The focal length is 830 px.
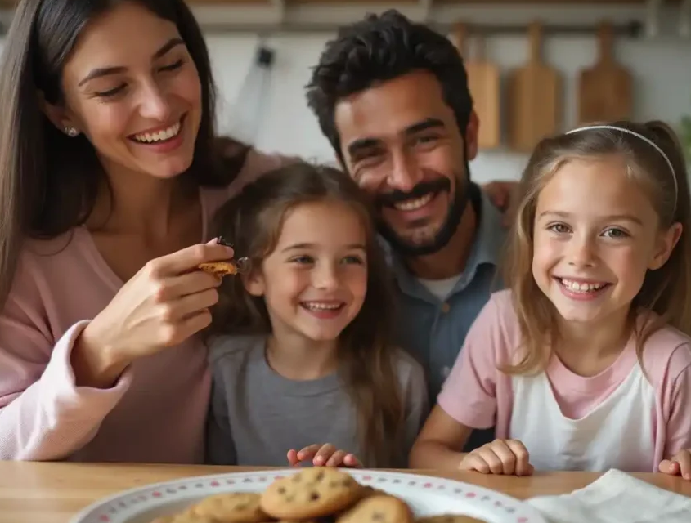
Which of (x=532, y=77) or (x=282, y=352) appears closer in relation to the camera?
(x=282, y=352)

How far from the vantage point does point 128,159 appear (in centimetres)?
133

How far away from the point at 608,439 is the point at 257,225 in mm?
657

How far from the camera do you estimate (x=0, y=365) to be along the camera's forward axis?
1189mm

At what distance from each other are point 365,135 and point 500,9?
131 centimetres

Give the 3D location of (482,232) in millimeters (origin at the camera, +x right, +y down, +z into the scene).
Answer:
(268, -57, 1615)

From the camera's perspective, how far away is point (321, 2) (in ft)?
8.78

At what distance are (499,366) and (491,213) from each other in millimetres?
456

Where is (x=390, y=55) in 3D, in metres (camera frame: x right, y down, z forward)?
(0.09, -0.39, 1.58)

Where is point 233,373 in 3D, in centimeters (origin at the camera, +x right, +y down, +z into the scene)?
(-19, 19, 139)

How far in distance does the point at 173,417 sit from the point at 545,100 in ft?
5.75

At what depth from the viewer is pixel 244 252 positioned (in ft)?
4.70

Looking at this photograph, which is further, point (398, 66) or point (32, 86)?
point (398, 66)

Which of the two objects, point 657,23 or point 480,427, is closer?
point 480,427

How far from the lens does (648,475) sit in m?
0.91

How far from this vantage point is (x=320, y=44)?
2.72 metres

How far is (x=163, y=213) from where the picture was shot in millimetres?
1493

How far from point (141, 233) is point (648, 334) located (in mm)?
858

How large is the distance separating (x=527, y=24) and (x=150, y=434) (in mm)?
1894

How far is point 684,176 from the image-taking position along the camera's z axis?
1.27 m

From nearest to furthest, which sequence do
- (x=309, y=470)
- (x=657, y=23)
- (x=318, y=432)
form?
(x=309, y=470)
(x=318, y=432)
(x=657, y=23)

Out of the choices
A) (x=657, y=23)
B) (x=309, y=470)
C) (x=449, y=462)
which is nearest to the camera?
(x=309, y=470)

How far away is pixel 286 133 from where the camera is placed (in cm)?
275
